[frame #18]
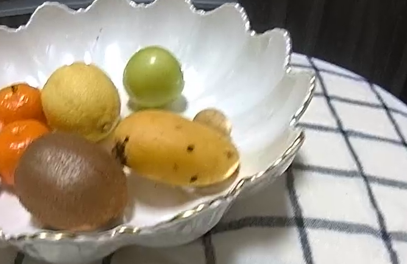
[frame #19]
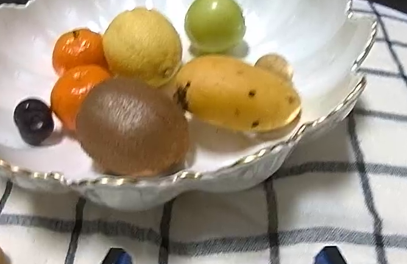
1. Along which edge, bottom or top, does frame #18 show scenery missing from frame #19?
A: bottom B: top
B
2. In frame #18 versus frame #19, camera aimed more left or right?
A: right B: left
A
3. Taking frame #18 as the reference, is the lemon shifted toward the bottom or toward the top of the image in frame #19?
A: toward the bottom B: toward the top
B
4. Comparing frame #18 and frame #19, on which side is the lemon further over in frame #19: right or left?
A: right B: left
A
